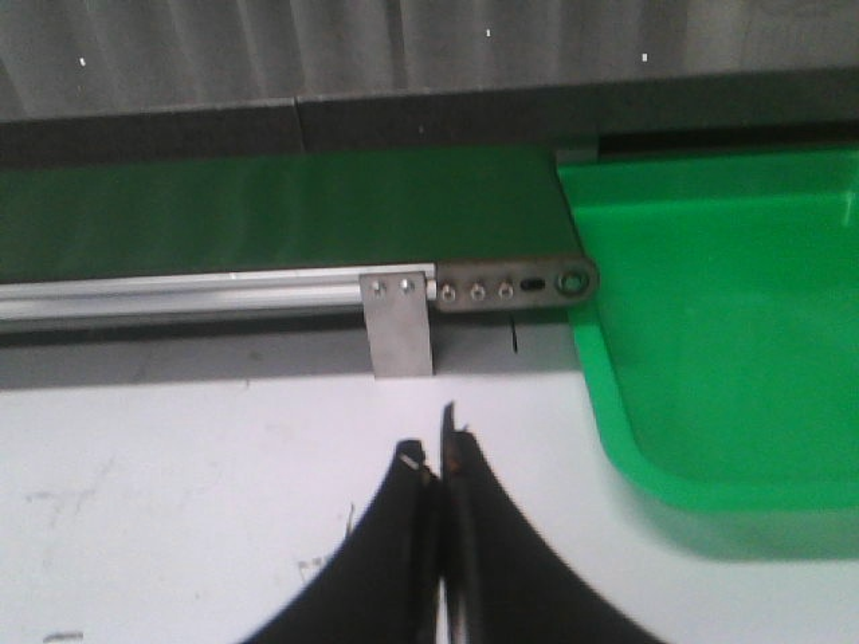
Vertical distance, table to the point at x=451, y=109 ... 80 millimeters
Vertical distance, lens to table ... 246 millimeters
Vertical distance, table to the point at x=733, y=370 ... 0 millimeters
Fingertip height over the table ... 152 millimeters
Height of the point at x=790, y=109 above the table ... 65 millimeters
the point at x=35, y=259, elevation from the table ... 71 millimeters
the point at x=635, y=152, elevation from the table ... 34 millimeters
